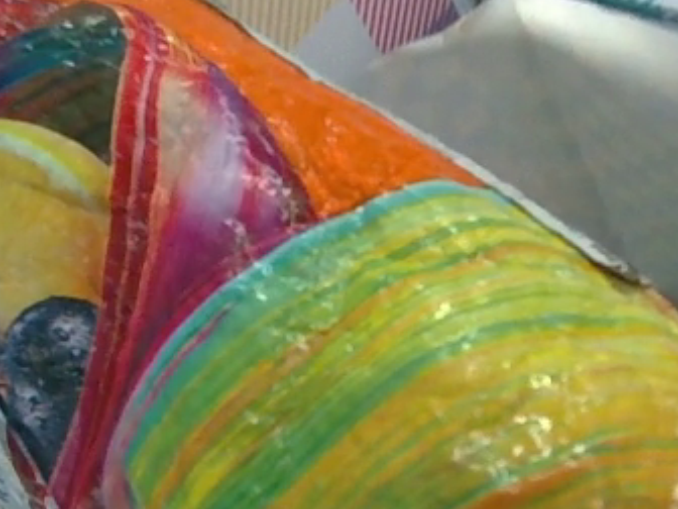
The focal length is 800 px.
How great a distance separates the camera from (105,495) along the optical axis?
62 mm

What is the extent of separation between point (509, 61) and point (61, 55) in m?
0.596

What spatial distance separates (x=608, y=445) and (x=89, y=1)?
0.054m

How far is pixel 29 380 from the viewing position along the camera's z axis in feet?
0.213

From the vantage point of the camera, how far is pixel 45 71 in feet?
0.213

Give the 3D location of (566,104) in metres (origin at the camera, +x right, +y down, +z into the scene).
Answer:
(0.163, -0.107, 0.576)

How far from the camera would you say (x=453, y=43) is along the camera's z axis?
66.9 centimetres

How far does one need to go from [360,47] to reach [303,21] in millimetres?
64

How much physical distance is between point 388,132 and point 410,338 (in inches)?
0.77

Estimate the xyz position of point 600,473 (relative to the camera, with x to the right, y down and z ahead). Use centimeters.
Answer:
(1.6, 1.3, 4.7)

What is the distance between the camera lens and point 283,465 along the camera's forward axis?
0.053 m

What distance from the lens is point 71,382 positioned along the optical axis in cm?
6.3

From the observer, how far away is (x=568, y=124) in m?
0.566

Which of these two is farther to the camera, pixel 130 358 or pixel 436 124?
pixel 436 124

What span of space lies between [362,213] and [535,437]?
0.066 feet

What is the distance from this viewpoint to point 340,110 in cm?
6.6

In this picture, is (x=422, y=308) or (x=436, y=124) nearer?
(x=422, y=308)

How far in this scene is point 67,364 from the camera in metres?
0.063

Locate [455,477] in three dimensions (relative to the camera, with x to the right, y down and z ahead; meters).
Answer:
(0.007, 0.014, 0.048)

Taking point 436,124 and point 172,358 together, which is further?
point 436,124

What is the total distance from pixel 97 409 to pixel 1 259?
1.5 cm
